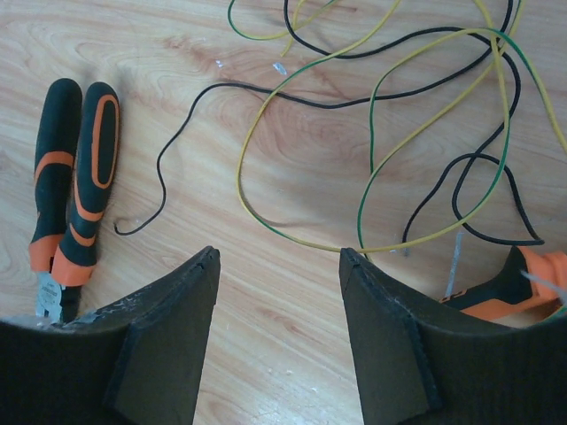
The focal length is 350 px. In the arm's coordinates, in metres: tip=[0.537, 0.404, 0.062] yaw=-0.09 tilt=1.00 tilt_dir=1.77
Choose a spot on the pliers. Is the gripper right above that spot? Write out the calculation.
Pliers: pixel (64, 241)
Where the gripper would land: (296, 251)
Error right in the image ~ -0.153 m
Error up in the image ~ 0.003 m
Image right, in the arm's axes = (cos(yaw), sin(yaw)) = (cos(-0.09), sin(-0.09)) = (0.996, -0.090)
Image up, in the arm's axes = (-sin(yaw), cos(yaw)) = (0.090, 0.996)
Move = error right * image right + error up * image up = -0.153 * (0.996, -0.090) + 0.003 * (0.090, 0.996) = (-0.152, 0.017) m
Target = tip + move = (0.537, 0.404) + (-0.152, 0.017) = (0.385, 0.421) m
Length of the move = sqrt((-0.152)**2 + 0.017**2) = 0.153 m
Lined up (within 0.02 m)? 0.153 >= 0.02, so no
